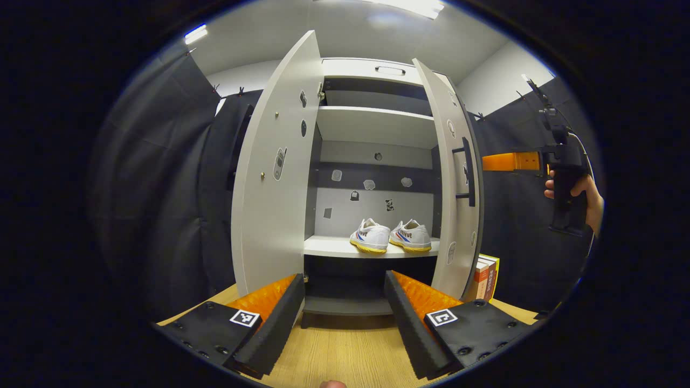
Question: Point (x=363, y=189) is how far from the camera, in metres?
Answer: 0.703 metres

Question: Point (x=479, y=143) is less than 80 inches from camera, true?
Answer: Yes

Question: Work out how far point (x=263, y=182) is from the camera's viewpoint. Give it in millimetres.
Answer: 180 millimetres

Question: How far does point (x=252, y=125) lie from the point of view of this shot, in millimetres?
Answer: 146 millimetres

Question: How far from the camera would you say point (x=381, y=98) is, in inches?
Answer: 23.1 inches

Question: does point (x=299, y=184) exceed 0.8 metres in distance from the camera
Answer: No

